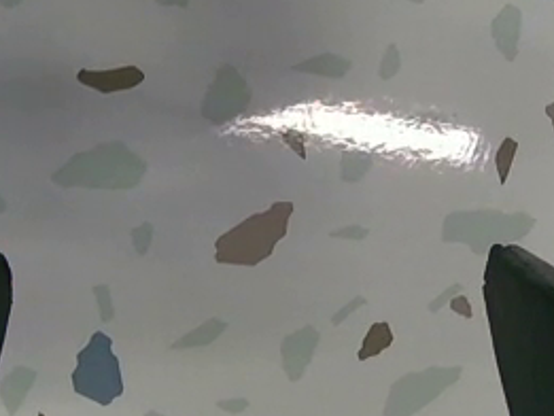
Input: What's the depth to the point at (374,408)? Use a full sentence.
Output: From where the picture was taken, the point at (374,408) is about 0.24 m away.
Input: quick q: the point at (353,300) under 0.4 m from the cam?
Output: yes
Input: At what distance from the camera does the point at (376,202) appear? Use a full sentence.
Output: The point at (376,202) lies at roughly 0.21 m from the camera.
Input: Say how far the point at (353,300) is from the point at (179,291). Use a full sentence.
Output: In the real scene, the point at (353,300) and the point at (179,291) are separated by 0.05 m, point to point.
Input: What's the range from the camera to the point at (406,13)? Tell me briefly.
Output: The depth of the point at (406,13) is 0.19 m.
